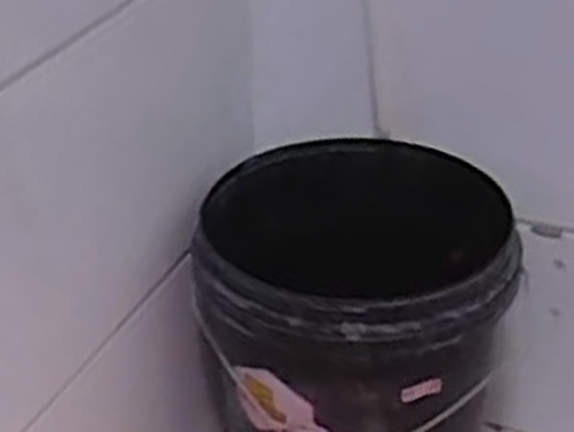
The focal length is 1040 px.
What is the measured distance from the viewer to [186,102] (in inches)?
57.31

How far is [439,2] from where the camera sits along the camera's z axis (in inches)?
45.89

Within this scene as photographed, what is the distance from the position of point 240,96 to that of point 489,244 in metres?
0.415

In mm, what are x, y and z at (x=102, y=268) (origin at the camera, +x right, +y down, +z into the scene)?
(-196, 56, 1096)

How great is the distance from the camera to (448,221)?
3.835ft

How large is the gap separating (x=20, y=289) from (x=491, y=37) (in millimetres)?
594

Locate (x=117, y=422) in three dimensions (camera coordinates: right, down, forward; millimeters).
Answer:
(-190, 231, 1163)

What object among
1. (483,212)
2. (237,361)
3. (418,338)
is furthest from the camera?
(483,212)

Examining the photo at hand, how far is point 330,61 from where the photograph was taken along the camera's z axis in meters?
1.327

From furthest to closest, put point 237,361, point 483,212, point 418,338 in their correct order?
point 483,212, point 237,361, point 418,338

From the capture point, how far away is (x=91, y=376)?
44.66 inches

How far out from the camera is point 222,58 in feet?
4.511

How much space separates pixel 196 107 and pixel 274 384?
21.85 inches

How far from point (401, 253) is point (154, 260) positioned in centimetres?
29.1

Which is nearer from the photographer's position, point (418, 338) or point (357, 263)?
point (418, 338)

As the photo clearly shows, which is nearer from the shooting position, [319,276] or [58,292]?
[58,292]

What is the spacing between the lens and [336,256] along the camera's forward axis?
1.215 m

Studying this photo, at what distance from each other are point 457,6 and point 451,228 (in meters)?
0.243

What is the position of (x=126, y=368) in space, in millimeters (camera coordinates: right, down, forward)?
(-179, 171, 1159)

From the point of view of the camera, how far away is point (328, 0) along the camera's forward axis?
1.237 meters

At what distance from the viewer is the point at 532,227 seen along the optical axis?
3.866 ft

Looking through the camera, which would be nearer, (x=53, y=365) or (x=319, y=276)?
(x=53, y=365)

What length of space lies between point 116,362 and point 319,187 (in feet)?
0.981
